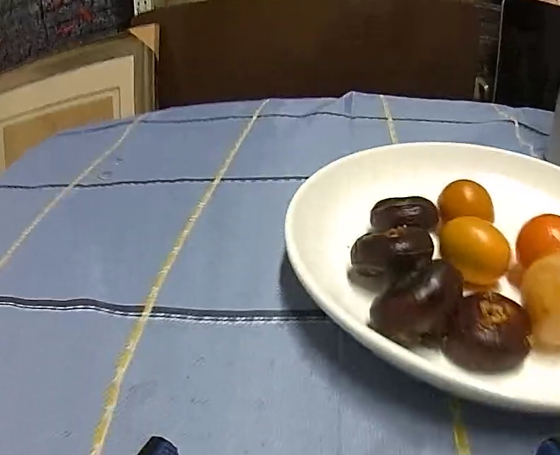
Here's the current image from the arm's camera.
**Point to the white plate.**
(334, 188)

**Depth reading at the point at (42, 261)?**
296 mm.

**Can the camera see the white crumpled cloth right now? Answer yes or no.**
No

